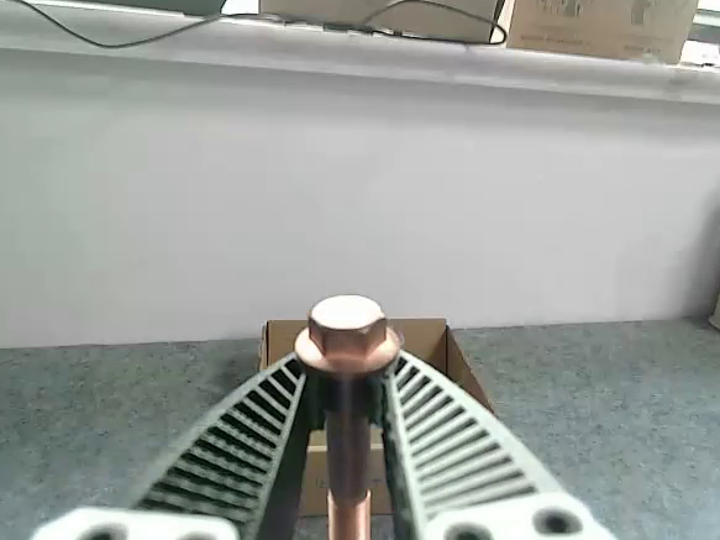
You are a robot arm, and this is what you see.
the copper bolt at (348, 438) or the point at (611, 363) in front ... the copper bolt at (348, 438)
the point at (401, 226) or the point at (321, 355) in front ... the point at (321, 355)
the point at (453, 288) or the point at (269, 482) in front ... the point at (269, 482)
